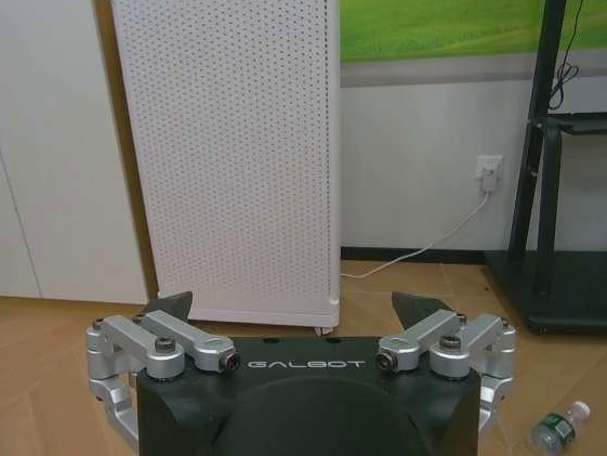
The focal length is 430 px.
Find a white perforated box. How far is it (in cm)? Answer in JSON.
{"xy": [227, 33], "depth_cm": 100.7}
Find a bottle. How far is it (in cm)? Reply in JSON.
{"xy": [556, 431], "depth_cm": 90.0}
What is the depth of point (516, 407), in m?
1.024
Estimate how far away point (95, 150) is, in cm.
121.5
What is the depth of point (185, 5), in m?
1.002
